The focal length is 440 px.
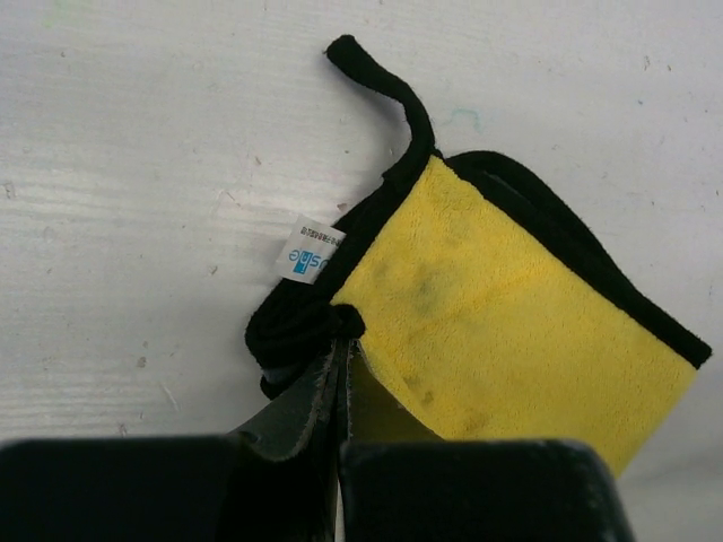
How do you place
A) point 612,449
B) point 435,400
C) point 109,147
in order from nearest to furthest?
point 109,147 < point 435,400 < point 612,449

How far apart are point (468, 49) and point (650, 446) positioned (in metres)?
0.199

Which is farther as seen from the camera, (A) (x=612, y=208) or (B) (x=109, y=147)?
(A) (x=612, y=208)

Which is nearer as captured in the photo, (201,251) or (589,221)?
(201,251)

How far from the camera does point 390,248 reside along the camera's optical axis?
6.14 inches

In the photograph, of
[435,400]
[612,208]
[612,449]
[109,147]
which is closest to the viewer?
[109,147]

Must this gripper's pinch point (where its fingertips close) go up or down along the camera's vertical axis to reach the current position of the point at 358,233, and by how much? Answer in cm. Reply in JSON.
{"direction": "up", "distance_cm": 3.9}

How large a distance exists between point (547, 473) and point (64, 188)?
5.95 inches

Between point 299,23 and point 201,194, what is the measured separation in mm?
72

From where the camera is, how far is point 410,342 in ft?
0.519

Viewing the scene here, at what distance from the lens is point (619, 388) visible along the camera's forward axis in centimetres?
17.9

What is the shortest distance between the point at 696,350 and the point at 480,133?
13.0cm

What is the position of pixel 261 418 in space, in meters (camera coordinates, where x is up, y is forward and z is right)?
(-0.028, 0.085, -0.021)

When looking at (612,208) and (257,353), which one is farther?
(612,208)

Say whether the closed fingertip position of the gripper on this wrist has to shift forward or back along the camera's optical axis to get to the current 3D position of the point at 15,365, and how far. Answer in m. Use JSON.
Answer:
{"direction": "back", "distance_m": 0.021}

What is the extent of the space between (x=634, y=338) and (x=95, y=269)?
20.3 centimetres

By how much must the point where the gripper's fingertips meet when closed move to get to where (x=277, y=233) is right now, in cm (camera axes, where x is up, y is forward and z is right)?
(3.9, 0.4, -2.4)

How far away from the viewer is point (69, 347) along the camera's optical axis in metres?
0.132

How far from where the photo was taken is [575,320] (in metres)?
0.177

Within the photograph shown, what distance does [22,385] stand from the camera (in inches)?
5.03

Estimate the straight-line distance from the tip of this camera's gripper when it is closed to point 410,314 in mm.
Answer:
27

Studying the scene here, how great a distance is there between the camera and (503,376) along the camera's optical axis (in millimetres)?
167

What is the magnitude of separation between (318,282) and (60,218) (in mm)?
80

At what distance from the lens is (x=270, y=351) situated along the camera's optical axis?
5.53 inches

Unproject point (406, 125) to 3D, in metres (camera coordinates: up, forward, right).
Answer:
(0.057, 0.169, 0.014)

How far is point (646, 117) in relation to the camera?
21.0cm

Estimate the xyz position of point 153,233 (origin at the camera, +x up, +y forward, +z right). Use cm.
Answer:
(1.3, 14.0, -6.9)
